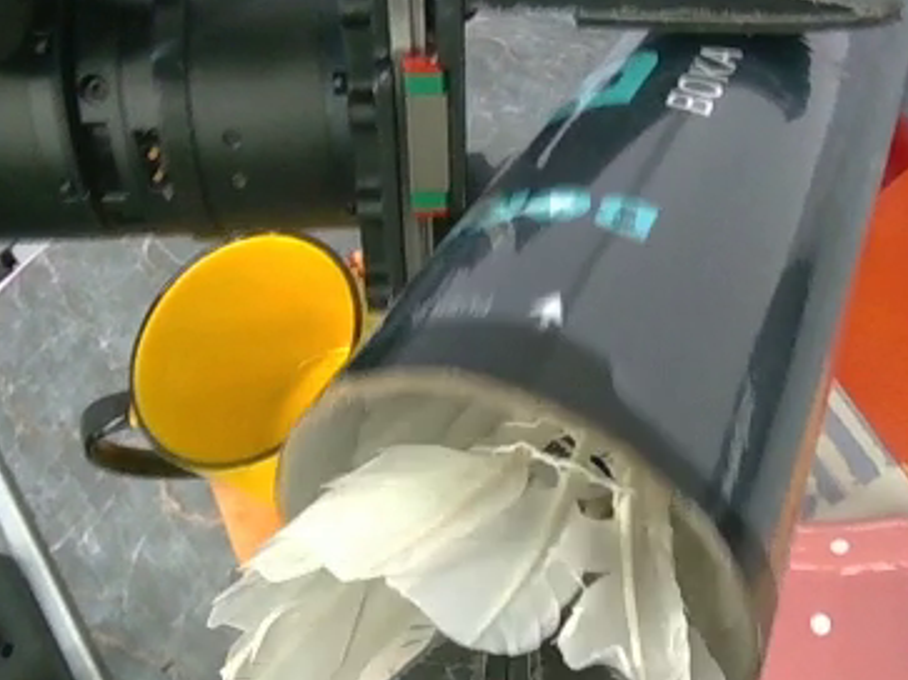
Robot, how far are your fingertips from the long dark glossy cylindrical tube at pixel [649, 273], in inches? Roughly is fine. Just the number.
2
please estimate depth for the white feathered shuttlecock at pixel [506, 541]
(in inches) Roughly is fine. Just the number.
5
